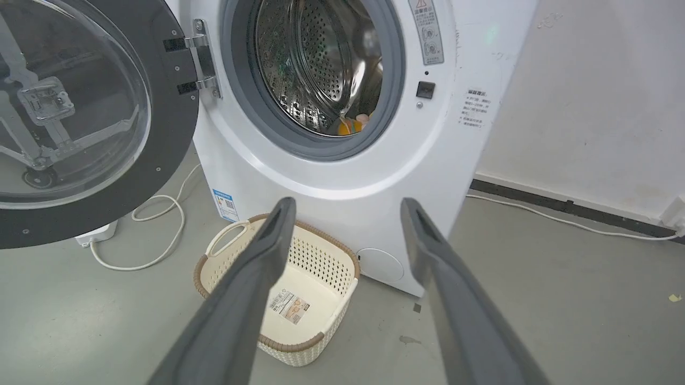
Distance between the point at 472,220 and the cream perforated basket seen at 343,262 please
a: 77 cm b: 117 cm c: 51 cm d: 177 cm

c

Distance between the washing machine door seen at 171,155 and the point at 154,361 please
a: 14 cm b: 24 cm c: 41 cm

c

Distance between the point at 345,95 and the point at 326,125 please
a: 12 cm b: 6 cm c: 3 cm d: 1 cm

a

